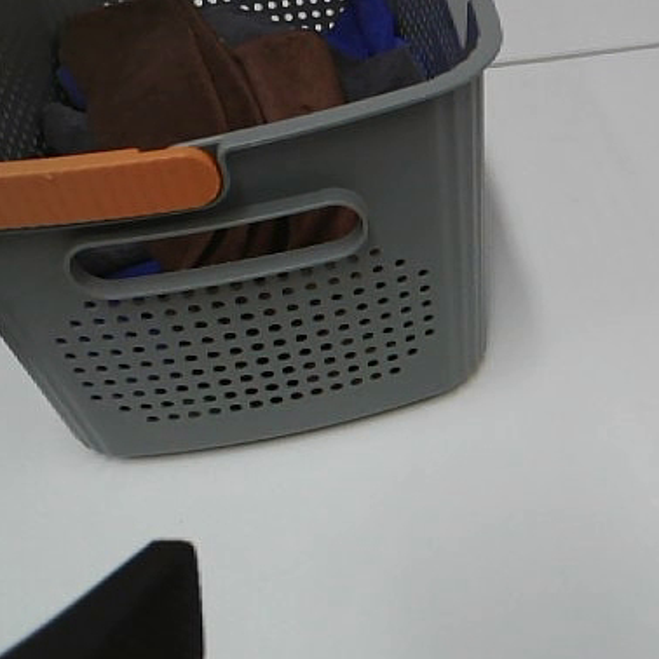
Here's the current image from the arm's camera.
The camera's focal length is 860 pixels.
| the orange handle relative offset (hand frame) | Left: 14.1 centimetres, up: 2.2 centimetres, forward: 22.8 centimetres |
